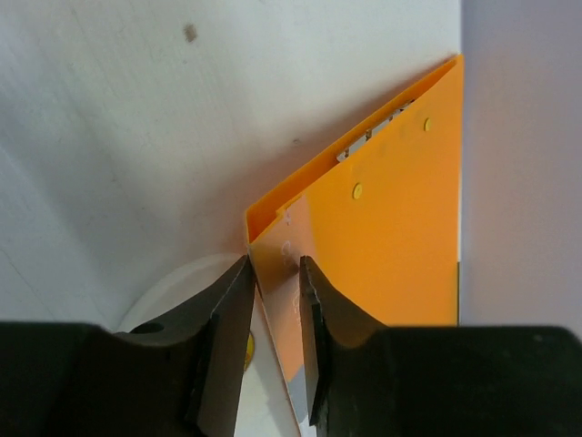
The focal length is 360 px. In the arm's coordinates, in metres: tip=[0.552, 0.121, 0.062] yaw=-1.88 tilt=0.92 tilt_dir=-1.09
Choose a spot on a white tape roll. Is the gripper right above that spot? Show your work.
White tape roll: pixel (172, 290)
Where the gripper would land: (264, 258)
Gap right in the picture: about -0.030 m
Gap up in the picture: about -0.018 m
Picture right, in the arm's axes = (cos(yaw), sin(yaw)) = (cos(-1.88), sin(-1.88)) = (-0.304, -0.953)
Picture up, in the arm's axes = (-sin(yaw), cos(yaw)) = (0.953, -0.304)
Move = gap right * picture right + gap up * picture up = -0.030 * (-0.304, -0.953) + (-0.018) * (0.953, -0.304) = (-0.008, 0.034) m
New position = tip + move = (0.552, 0.121) + (-0.008, 0.034) = (0.544, 0.155) m
Distance to move = sqrt((-0.008)^2 + 0.034^2) = 0.035 m
Lined up (within 0.02 m)? 0.035 >= 0.02, so no
